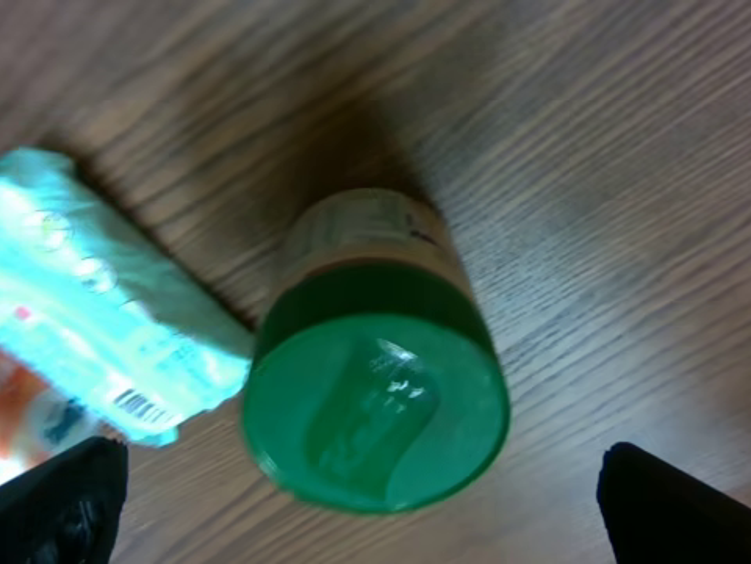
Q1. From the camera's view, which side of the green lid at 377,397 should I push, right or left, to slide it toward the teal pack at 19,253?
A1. right

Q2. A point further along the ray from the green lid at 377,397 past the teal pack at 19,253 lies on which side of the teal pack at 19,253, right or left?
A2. left

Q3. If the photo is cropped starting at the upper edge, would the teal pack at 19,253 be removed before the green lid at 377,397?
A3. yes

